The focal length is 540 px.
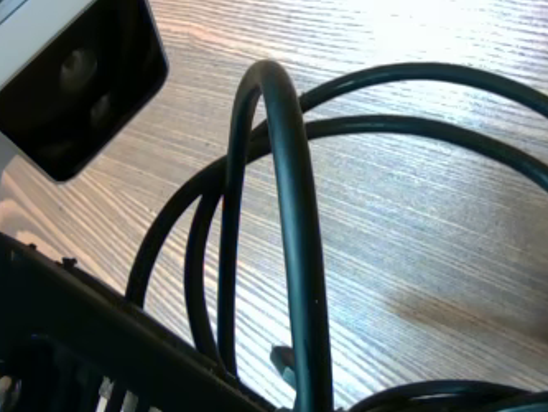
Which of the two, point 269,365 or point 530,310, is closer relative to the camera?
point 530,310

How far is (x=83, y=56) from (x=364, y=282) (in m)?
0.19

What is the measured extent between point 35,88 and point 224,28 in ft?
0.81

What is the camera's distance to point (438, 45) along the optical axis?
23.6 cm

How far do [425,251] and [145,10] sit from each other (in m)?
0.17

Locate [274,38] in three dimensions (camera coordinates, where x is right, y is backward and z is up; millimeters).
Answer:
(1, -307, 93)

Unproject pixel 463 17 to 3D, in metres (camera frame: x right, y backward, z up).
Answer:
(0.082, -0.227, 0.081)

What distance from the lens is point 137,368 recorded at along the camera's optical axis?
9.1cm

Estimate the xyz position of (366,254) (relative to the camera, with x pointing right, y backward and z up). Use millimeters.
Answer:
(47, -268, -25)

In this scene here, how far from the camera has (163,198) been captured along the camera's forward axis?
0.39m

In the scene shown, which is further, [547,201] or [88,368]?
[547,201]

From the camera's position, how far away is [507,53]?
214 millimetres

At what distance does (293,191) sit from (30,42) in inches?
2.27

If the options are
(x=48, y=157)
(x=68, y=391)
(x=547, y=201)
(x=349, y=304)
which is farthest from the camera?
(x=349, y=304)

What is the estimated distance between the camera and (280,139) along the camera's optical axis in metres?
0.08

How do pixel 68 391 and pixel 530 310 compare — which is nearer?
pixel 68 391

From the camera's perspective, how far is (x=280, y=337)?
0.32m

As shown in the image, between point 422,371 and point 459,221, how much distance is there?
0.07 m

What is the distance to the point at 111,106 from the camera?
127 millimetres

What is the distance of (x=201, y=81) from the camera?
354 mm

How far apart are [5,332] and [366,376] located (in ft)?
0.71

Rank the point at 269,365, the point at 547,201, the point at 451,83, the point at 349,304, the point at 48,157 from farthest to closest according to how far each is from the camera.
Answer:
1. the point at 269,365
2. the point at 349,304
3. the point at 451,83
4. the point at 547,201
5. the point at 48,157

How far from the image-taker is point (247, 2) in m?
0.32
